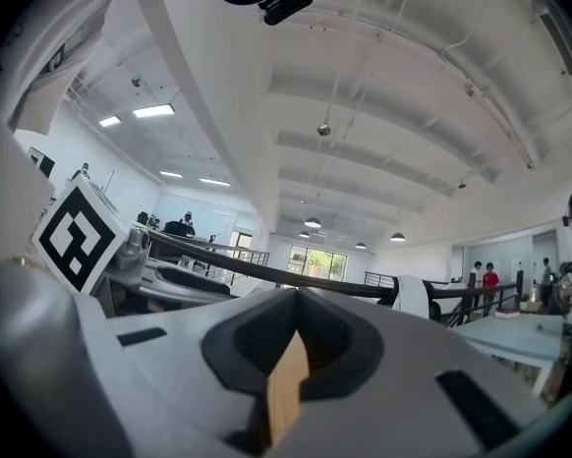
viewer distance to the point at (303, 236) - 686 centimeters
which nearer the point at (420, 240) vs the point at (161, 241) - the point at (161, 241)
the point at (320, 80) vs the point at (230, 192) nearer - the point at (320, 80)
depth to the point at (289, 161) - 414 centimeters
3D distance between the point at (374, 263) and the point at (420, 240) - 285 centimeters
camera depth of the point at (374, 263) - 669 centimeters
